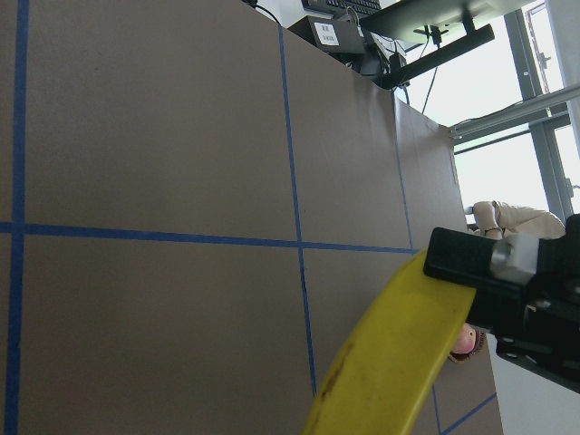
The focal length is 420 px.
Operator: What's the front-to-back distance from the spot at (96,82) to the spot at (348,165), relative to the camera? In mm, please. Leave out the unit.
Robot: 368
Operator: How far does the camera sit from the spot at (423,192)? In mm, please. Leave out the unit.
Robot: 1084
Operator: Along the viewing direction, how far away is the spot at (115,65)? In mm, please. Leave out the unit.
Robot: 486
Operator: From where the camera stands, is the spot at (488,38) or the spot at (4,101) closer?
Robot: spot at (4,101)
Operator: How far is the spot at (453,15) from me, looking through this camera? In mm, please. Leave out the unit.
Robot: 997
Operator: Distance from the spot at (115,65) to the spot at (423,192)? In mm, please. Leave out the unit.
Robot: 817
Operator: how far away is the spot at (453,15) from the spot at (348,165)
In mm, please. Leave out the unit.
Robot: 493
